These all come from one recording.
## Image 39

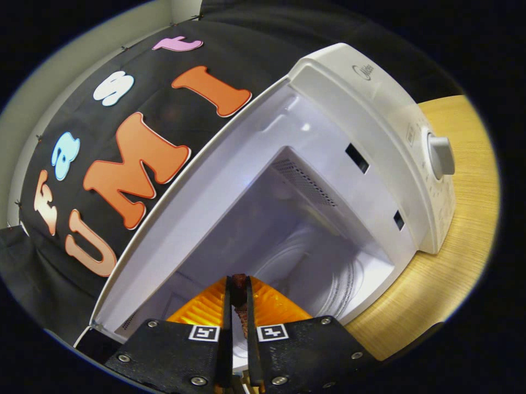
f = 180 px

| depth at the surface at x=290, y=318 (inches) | 2.9 |
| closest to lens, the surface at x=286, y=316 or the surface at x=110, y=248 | surface at x=286, y=316 |
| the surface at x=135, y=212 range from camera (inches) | 18.0 |
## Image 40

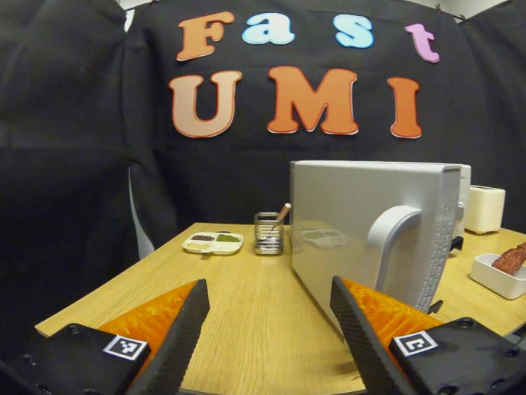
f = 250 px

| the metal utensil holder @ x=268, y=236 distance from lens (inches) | 25.7 |
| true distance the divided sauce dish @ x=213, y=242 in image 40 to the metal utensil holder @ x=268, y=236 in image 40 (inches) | 6.1 |
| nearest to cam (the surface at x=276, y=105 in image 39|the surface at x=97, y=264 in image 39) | surface at x=276, y=105 in image 39 |
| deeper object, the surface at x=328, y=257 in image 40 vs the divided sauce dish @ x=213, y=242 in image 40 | divided sauce dish @ x=213, y=242 in image 40 |
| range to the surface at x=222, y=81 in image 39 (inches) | 19.1 |
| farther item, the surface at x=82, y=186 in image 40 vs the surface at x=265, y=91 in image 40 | surface at x=265, y=91 in image 40 |
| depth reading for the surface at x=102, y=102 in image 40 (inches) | 29.5 |
